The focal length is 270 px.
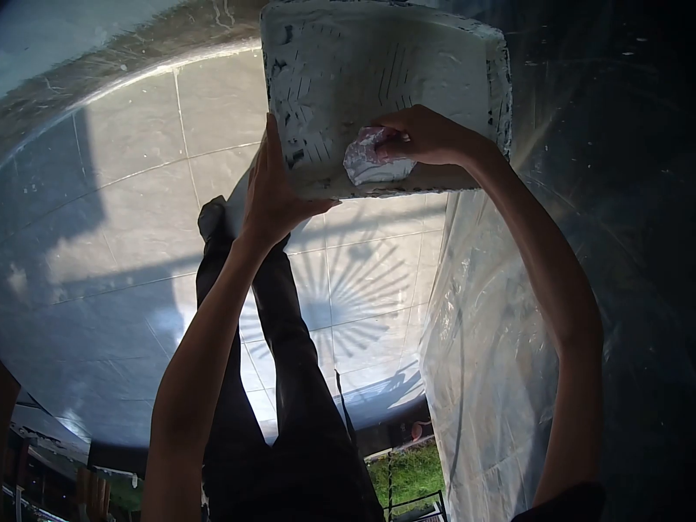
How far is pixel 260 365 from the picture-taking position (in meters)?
1.193

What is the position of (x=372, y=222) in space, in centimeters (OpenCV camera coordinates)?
(9.0, -14.1, 97.2)

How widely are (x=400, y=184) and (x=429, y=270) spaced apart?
900 mm

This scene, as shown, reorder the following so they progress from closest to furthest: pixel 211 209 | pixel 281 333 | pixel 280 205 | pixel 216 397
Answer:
pixel 216 397, pixel 280 205, pixel 281 333, pixel 211 209

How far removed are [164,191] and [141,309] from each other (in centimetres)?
55.7

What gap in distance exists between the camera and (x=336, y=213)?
908 mm

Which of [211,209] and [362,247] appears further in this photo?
[362,247]

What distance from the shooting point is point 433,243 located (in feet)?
3.708

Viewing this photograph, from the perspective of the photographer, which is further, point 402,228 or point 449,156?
point 402,228

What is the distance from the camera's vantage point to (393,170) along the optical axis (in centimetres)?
34.6

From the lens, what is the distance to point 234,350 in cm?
56.1

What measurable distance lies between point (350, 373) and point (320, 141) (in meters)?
1.380

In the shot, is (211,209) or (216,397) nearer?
(216,397)

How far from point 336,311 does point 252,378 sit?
0.613 meters

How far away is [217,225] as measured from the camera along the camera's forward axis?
30.29 inches

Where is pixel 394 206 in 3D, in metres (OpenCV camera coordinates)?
(0.170, -0.197, 0.955)

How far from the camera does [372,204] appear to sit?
93.4 cm

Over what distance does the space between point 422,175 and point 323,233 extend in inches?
23.64

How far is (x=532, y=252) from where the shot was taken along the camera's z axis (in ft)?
0.715

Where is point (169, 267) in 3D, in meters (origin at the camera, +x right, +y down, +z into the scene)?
(-0.643, 0.020, 0.814)

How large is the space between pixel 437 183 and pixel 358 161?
12.7cm

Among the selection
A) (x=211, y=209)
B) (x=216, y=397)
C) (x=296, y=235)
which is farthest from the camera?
(x=296, y=235)

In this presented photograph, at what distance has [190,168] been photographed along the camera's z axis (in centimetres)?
67.9
